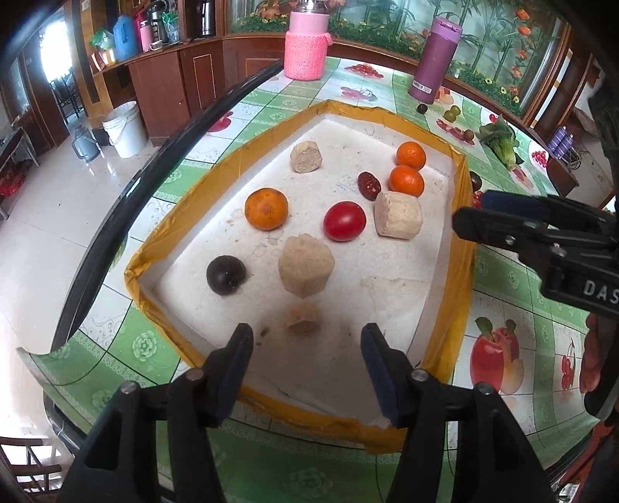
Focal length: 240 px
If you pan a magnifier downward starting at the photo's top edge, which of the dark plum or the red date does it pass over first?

the red date

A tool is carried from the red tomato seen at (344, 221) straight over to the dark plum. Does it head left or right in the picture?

left

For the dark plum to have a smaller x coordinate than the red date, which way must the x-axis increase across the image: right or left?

right

